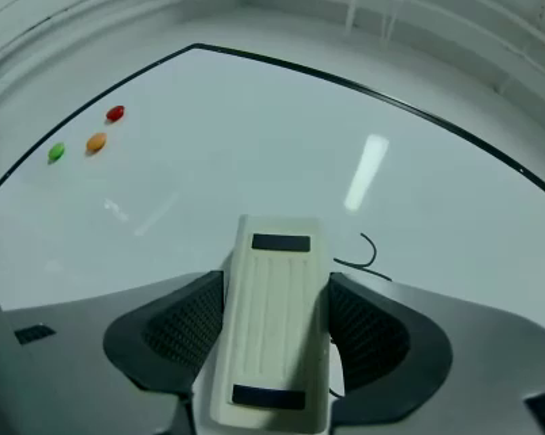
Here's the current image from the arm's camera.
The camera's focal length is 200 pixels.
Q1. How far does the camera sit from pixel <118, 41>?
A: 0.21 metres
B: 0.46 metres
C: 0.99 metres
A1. C

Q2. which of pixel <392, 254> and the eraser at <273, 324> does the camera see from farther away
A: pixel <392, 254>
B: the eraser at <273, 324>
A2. A

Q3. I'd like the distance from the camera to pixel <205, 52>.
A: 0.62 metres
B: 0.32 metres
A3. B

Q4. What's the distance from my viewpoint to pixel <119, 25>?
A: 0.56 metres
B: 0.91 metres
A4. B

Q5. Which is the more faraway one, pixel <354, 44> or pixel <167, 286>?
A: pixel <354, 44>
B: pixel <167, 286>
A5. A

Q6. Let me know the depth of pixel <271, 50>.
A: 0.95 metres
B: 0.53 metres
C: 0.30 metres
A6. A

